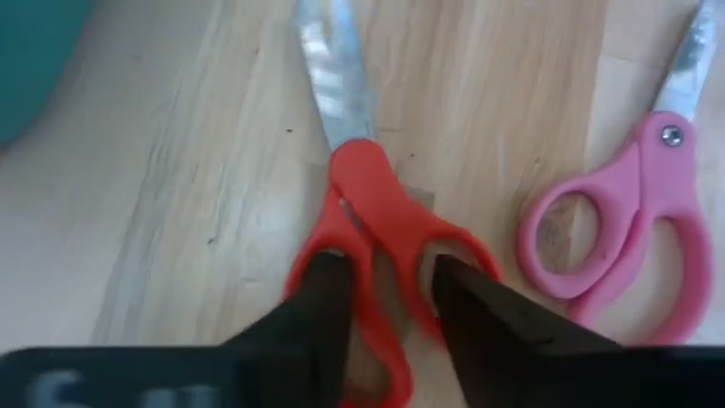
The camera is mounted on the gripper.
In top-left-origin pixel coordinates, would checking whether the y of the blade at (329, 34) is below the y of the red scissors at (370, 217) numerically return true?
yes

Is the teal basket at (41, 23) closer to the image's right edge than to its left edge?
no

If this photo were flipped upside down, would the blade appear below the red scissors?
yes

